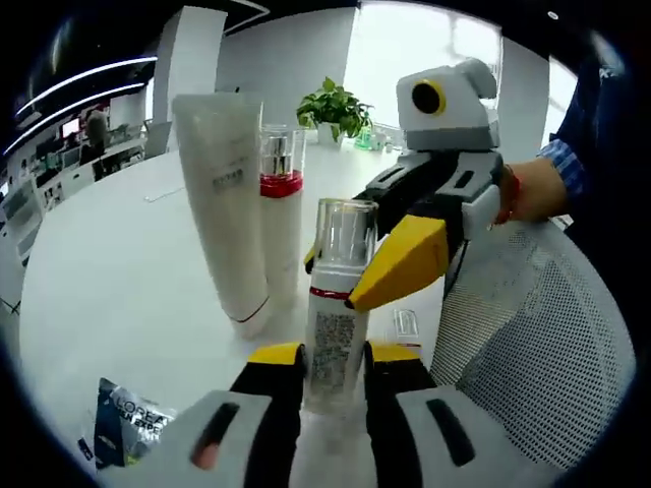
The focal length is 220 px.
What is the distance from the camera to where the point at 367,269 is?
3.32 inches

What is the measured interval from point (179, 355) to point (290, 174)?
0.602 feet

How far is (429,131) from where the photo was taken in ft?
0.42

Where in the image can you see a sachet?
[124, 417]

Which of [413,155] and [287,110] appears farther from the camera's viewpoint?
[287,110]

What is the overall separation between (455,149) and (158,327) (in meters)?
0.30

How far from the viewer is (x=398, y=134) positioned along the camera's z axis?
2.11 meters

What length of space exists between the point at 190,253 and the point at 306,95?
286.0 centimetres

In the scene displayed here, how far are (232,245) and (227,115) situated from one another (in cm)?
7.2

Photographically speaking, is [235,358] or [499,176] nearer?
[499,176]

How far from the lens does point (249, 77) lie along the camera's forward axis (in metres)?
2.42

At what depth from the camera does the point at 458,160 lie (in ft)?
0.38

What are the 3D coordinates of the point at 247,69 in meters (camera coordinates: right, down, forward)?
(-1.286, -2.758, 2.354)

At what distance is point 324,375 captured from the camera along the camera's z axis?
94 millimetres

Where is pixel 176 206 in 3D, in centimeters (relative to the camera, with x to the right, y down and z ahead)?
(-30.6, -7.6, 34.6)

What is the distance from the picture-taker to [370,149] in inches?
45.53

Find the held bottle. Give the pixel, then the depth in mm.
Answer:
(334, 336), 93 mm

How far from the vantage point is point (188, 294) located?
0.645ft

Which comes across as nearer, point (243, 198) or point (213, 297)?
point (243, 198)

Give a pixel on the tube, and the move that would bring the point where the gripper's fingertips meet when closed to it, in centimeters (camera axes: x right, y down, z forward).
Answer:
[225,202], offset (-5.1, -7.2, -2.3)
